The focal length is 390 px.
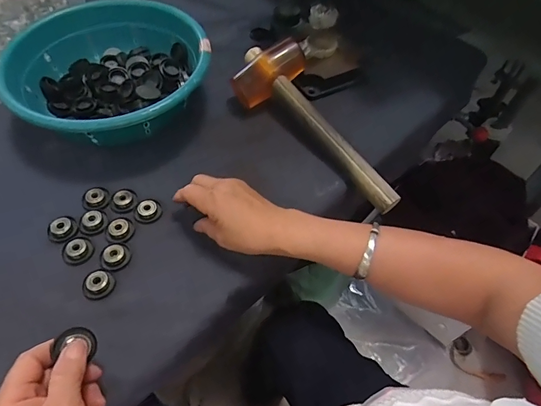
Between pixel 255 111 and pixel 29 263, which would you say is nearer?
pixel 29 263

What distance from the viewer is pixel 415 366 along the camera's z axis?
76.7cm

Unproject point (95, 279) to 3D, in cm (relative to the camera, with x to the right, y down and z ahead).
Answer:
(-18.2, 7.9, 40.4)

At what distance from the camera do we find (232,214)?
385mm

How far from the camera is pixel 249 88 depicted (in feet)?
1.800

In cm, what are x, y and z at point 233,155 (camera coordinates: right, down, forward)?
(-5.1, -6.6, 53.7)

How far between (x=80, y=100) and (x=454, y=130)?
1103mm

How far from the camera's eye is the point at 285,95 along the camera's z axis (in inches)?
20.95

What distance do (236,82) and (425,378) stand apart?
70.1 centimetres

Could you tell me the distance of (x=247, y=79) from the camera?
1.791 ft

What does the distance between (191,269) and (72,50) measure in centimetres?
40.8

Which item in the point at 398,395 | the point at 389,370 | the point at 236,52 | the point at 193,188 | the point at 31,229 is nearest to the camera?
the point at 398,395

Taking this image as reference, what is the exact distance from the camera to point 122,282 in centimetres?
41.7

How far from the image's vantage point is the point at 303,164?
0.518 metres

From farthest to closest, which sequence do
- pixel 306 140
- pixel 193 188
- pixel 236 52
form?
pixel 236 52, pixel 306 140, pixel 193 188

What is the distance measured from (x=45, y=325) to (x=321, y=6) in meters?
0.521

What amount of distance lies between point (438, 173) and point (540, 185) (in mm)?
449

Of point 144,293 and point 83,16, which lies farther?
point 83,16

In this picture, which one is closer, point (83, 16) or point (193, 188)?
point (193, 188)

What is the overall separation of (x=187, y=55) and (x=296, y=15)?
202mm

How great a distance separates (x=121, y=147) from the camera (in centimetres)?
55.3

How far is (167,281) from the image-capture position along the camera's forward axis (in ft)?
1.395

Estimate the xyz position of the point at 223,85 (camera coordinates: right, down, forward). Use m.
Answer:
(-0.072, -0.180, 0.595)
